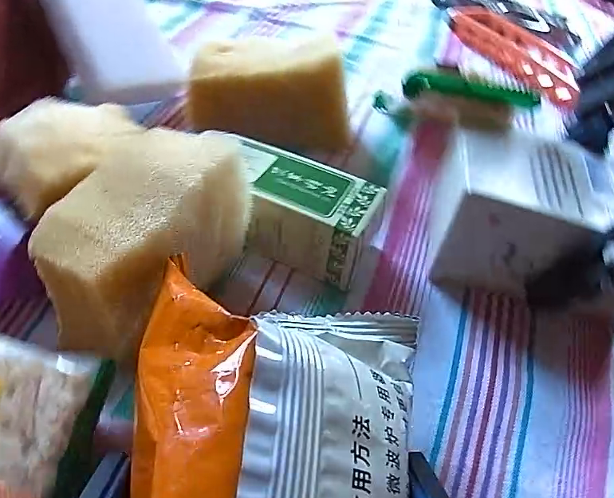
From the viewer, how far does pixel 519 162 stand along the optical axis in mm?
164

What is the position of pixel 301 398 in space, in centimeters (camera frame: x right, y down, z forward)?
(-0.1, 2.8, 8.8)

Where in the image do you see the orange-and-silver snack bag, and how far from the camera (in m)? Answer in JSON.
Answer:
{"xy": [273, 488], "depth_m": 0.075}

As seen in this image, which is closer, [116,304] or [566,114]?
[116,304]

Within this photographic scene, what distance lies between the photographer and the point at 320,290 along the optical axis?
17.6 cm

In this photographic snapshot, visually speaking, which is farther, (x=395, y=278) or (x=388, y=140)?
(x=388, y=140)

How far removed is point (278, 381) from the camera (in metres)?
0.089

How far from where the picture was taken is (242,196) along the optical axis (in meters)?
0.163

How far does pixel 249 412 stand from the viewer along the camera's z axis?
0.083 m

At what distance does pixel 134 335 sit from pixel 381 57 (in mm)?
240

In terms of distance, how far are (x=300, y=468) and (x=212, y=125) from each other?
0.177 m

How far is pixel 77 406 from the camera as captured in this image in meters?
0.097

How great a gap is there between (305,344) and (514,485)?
0.094 m

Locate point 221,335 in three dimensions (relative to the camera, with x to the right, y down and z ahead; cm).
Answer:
(-1.8, 1.8, 10.0)

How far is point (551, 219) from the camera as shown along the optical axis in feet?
0.500

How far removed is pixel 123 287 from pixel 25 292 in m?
0.063

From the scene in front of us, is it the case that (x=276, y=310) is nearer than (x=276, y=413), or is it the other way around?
(x=276, y=413)

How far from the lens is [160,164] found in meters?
0.146
